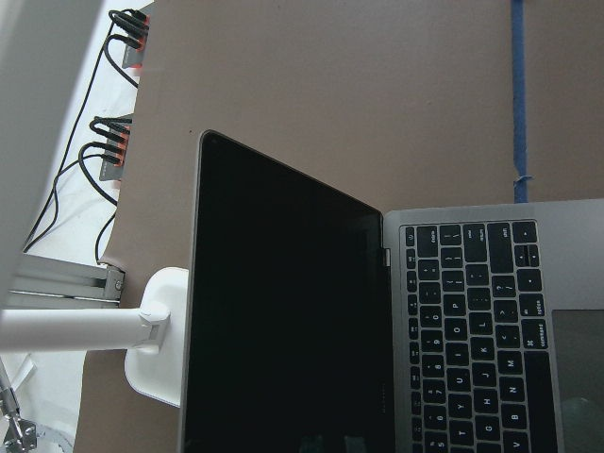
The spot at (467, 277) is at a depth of 35.9 cm.
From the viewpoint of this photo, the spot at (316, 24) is 46.5 cm away.
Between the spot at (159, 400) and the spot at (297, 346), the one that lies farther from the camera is the spot at (159, 400).
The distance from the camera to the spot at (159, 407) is 41.6 cm.
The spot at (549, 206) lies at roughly 35.3 cm from the camera.
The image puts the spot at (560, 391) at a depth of 32.3 cm.
